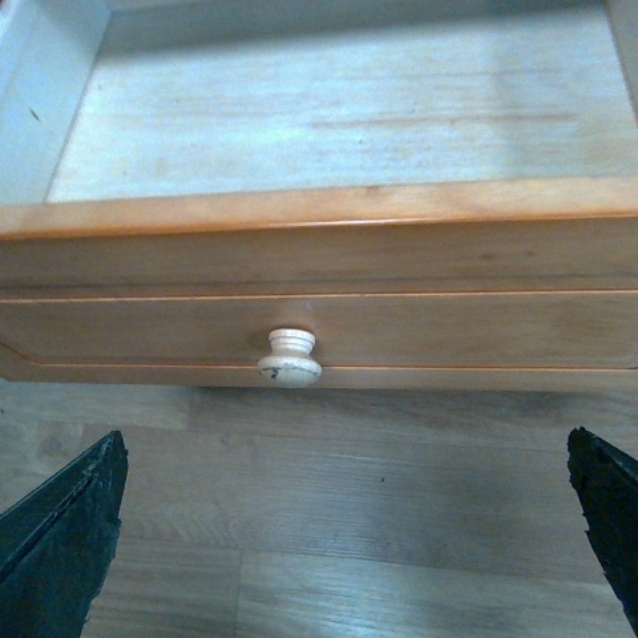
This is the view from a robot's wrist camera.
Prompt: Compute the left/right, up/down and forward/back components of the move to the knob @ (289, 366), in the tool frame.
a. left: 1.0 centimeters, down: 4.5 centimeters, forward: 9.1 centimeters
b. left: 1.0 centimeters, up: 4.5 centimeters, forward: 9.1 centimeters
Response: a

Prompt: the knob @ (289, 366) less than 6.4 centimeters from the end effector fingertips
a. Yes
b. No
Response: b

